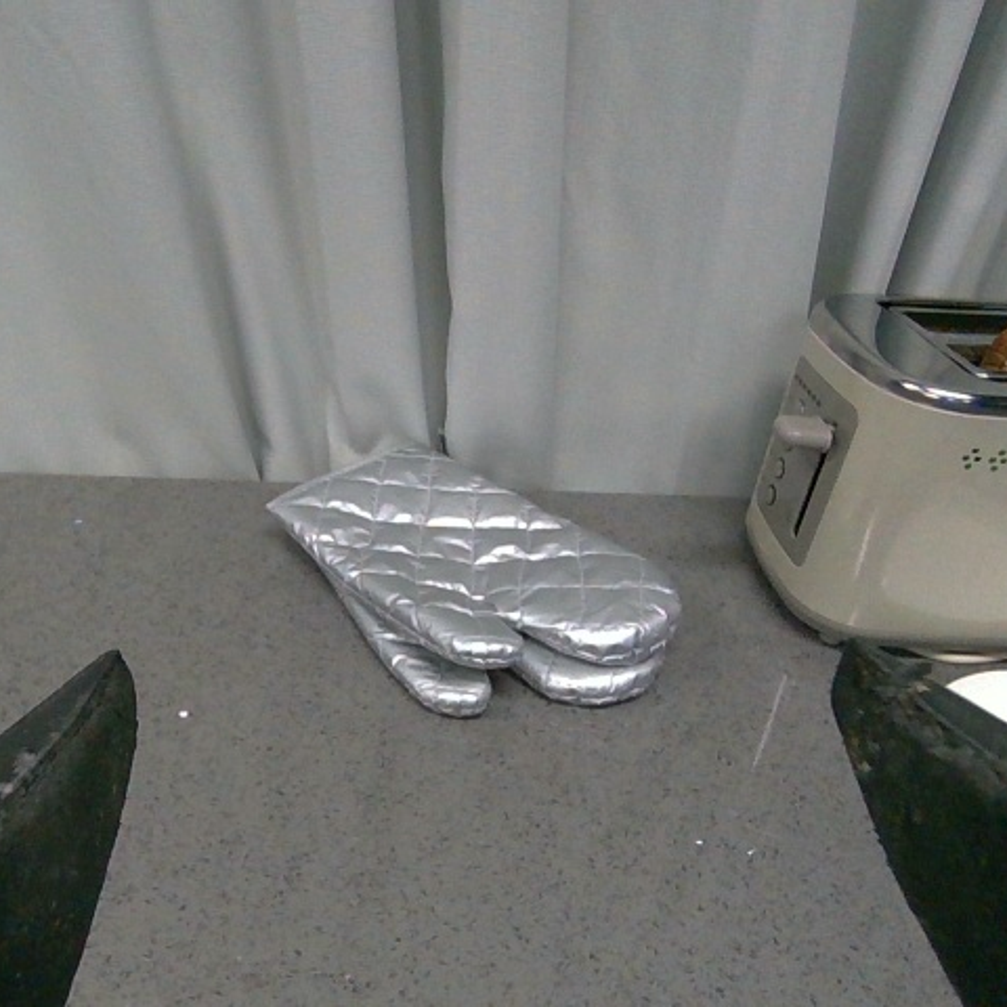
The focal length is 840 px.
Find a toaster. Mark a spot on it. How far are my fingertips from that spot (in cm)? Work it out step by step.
Where the fingertips would meet: pixel (480, 667), depth ~ 10.2 cm
Toaster: pixel (907, 515), depth ~ 47.2 cm
Forward = object depth - fingertip depth = 47.2 - 10.2 = 37.0 cm
Right of the fingertips ~ 28.0 cm
Down from the fingertips ~ -1.9 cm
Total distance = sqrt(forward**2 + right**2 + down**2) = sqrt(37.0**2 + 28.0**2 + (-1.9)**2) = 46.4 cm
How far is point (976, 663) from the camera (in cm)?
52.7
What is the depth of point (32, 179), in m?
0.57
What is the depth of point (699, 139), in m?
0.55
